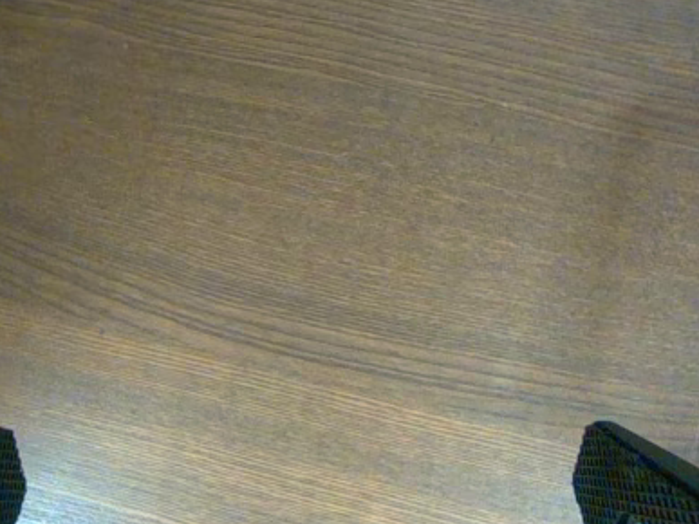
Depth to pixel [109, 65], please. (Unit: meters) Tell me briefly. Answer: From where the picture was taken, pixel [109, 65] is about 0.345 m away.
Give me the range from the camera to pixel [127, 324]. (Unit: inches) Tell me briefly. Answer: Seen from the camera, pixel [127, 324] lies at a depth of 13.2 in.
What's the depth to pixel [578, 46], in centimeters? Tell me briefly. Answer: Along the camera's viewing axis, pixel [578, 46] is 34.7 cm out.
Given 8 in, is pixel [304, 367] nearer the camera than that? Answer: No
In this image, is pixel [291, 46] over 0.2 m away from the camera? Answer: Yes
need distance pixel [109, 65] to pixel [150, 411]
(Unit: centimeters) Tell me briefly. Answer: The actual distance between pixel [109, 65] and pixel [150, 411] is close to 20.9 cm.
